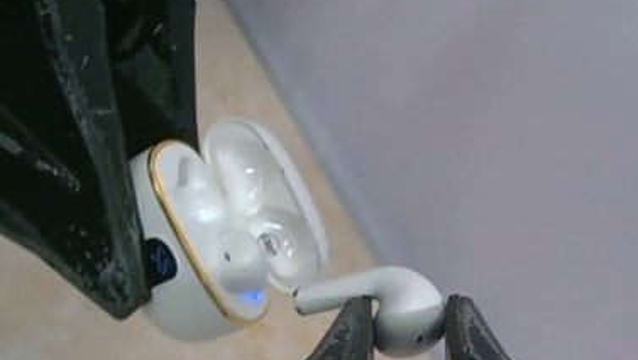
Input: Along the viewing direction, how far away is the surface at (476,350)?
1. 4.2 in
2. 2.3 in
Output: 1
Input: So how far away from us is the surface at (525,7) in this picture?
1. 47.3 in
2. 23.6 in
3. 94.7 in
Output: 2
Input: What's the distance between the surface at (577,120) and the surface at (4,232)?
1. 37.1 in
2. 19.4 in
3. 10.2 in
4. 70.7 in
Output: 2
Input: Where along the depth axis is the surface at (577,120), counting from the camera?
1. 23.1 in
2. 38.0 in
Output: 1
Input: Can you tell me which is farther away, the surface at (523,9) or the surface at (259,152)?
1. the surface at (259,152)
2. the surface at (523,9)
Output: 2
